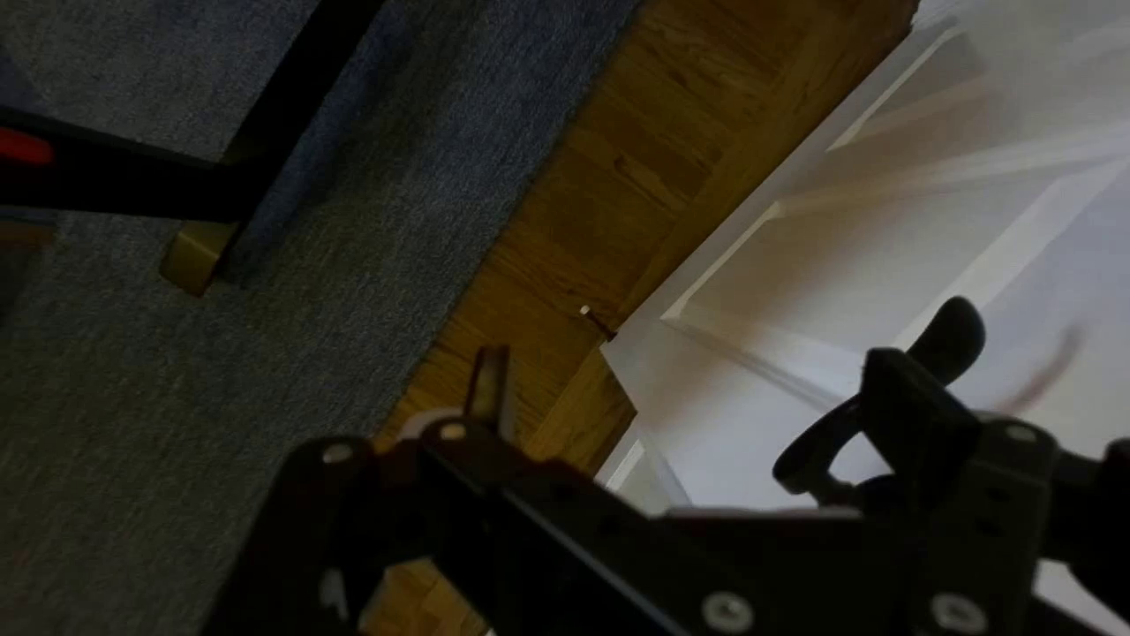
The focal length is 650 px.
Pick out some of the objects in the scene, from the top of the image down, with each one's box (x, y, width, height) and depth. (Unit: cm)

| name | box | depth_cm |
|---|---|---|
| gray rug | [0, 0, 636, 635] | 117.7 |
| black furniture leg | [0, 0, 383, 296] | 56.5 |

